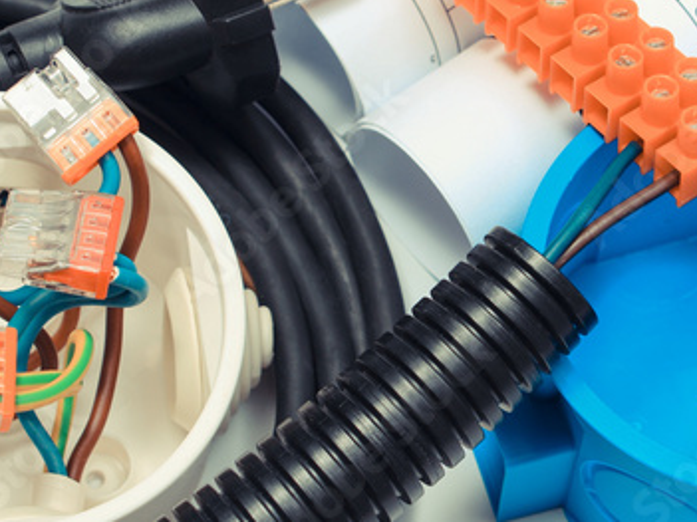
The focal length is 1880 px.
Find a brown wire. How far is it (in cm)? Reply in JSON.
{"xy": [114, 316], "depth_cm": 34.8}
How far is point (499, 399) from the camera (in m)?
0.329
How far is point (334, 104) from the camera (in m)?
0.416
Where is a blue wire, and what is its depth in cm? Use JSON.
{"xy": [42, 312], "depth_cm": 33.3}
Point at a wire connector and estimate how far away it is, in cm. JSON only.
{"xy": [70, 114], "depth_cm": 33.9}
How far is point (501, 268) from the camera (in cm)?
33.0
